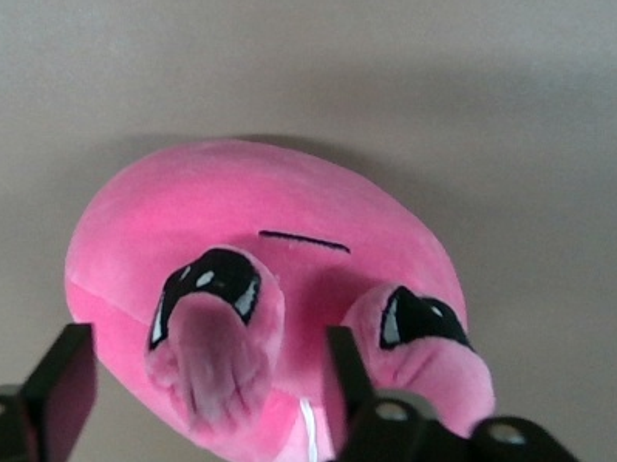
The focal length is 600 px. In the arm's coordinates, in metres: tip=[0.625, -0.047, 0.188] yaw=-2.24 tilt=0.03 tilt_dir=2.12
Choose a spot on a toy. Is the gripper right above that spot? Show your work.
Toy: at (217, 257)
Spot straight below the gripper: (211, 344)
Offset right in the image ~ 0.000 m
Offset up in the image ~ 0.022 m
Image right, in the arm's axes = (cos(yaw), sin(yaw)) = (cos(-2.24), sin(-2.24)) = (-0.620, -0.784)
Image up, in the arm's axes = (-sin(yaw), cos(yaw)) = (0.784, -0.620)
Move = offset right * image right + offset up * image up = 0.000 * (-0.620, -0.784) + 0.022 * (0.784, -0.620) = (0.017, -0.014) m
Goal = tip + move = (0.625, -0.047) + (0.017, -0.014) = (0.642, -0.061) m
Length of the move = sqrt(0.017**2 + (-0.014)**2) = 0.022 m
Lined up (within 0.02 m)? 0.022 >= 0.02, so no
